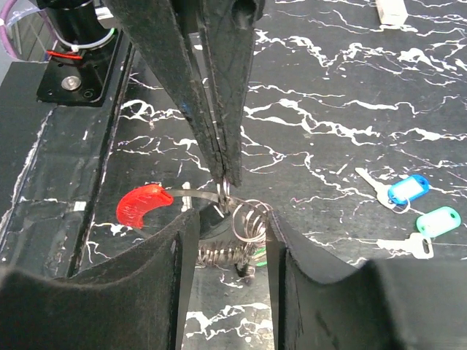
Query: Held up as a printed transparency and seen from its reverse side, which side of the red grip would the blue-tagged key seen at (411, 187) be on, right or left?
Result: left
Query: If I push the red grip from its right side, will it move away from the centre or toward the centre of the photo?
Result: away from the centre
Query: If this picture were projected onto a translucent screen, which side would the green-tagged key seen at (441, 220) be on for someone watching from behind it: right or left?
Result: left
